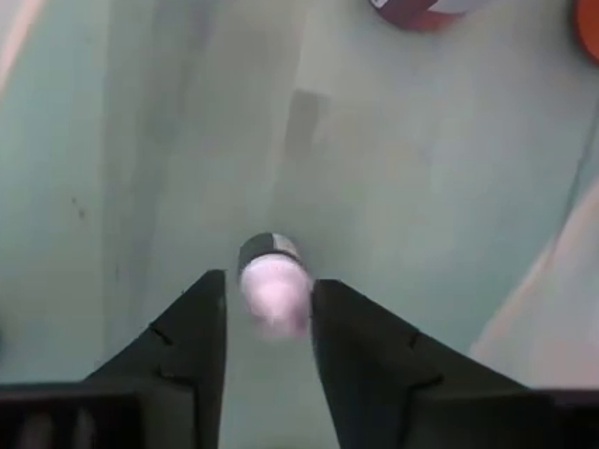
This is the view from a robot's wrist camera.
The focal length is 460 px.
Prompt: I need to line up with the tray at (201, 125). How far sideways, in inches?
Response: left: 0.8 in

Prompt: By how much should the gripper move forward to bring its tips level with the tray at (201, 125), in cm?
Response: about 4.0 cm

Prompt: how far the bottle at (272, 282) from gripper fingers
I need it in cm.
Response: about 1.0 cm

